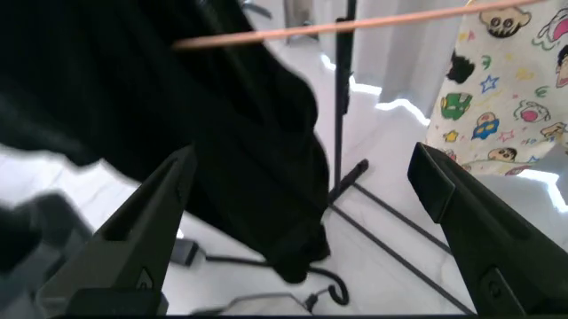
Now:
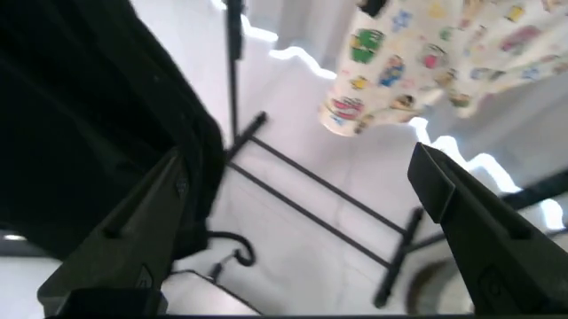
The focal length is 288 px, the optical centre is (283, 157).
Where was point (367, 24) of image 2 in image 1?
[455, 89]
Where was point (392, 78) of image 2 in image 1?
[487, 131]
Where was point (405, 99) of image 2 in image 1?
[506, 151]
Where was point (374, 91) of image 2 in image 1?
[469, 143]
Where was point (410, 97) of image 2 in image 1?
[512, 150]
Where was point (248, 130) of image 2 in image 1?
[350, 177]
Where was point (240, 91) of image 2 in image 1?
[344, 139]
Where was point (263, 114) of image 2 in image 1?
[364, 162]
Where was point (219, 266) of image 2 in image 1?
[315, 297]
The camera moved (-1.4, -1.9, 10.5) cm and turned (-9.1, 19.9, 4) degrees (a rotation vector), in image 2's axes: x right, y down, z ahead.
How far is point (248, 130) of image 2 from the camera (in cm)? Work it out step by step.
Match in image 1: (350, 177)
Lens distortion: small
Corrected for the turn = (350, 177) rotated by (9.1, -19.9, -4) degrees = (248, 130)
Parallax in x = 248 - 248 = 0 px, too small to triangulate
Estimated depth: about 112.0 cm
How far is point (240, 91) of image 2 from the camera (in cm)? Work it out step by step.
Match in image 1: (344, 139)
Lens distortion: small
Corrected for the turn = (344, 139) rotated by (9.1, -19.9, -4) degrees = (240, 92)
Parallax in y = 92 - 91 = 1 px, too small to triangulate
Estimated depth: about 122.3 cm
